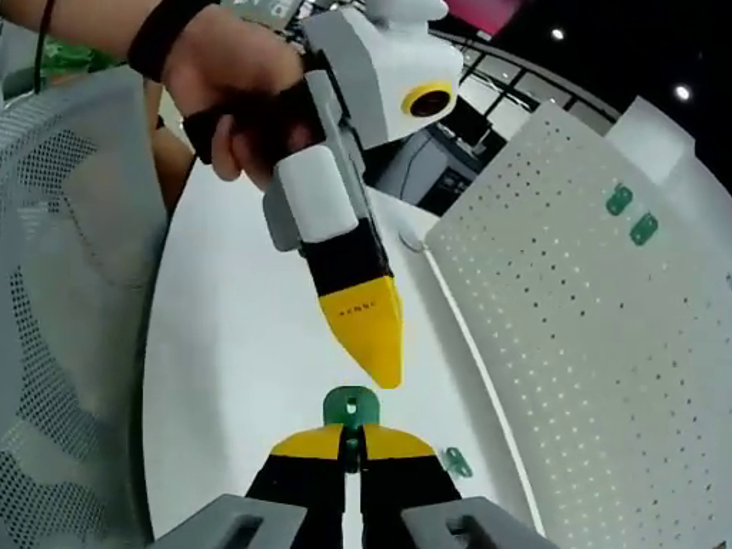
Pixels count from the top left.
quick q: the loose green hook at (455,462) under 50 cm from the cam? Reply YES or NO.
YES.
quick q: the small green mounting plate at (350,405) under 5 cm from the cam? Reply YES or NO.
NO.
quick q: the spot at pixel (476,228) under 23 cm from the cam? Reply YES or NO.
NO.
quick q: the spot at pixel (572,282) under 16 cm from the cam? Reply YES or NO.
NO.
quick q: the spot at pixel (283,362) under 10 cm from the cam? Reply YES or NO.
NO.
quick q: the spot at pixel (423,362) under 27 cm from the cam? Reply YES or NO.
NO.
